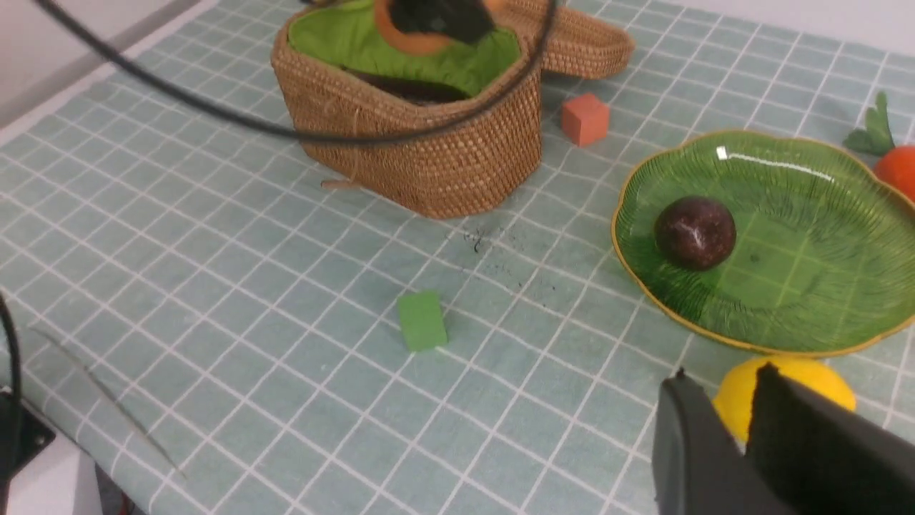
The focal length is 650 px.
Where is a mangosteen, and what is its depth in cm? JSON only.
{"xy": [694, 224], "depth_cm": 52.1}
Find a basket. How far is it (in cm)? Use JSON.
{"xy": [449, 174], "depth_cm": 58.7}
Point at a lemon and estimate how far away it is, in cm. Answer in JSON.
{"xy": [729, 395], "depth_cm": 44.7}
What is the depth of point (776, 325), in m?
0.528
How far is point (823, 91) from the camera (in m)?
0.715
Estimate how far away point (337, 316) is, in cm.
58.2
